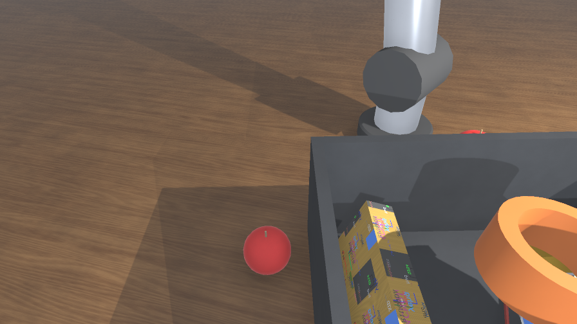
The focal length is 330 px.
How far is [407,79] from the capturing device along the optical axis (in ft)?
1.715

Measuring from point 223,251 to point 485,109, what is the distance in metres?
0.655

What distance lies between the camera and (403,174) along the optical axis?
0.410 m

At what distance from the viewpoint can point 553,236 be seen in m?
0.309

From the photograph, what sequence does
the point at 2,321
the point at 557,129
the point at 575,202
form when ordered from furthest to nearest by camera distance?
the point at 557,129 → the point at 575,202 → the point at 2,321

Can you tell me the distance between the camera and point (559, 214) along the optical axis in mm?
296

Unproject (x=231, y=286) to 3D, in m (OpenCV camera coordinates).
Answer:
(-0.074, 0.161, 0.426)

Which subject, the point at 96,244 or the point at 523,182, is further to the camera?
the point at 96,244

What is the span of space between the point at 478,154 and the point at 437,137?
57 mm

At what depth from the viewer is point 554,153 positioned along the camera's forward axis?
0.392 metres

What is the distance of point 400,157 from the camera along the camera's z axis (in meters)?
0.392

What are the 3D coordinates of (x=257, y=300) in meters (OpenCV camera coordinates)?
(-0.038, 0.173, 0.411)

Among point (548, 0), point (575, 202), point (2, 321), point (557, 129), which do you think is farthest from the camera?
point (548, 0)

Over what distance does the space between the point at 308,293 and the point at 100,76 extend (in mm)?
826

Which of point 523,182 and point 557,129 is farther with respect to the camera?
point 557,129

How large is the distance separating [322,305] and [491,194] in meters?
0.294

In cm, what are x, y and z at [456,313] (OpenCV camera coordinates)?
(20.1, 18.1, 39.3)

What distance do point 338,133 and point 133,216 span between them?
41.1 centimetres

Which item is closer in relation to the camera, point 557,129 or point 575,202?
point 575,202

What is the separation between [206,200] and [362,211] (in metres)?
0.264

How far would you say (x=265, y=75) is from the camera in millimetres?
892

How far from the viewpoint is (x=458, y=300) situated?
15.93 inches

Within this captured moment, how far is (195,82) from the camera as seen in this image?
86.6cm
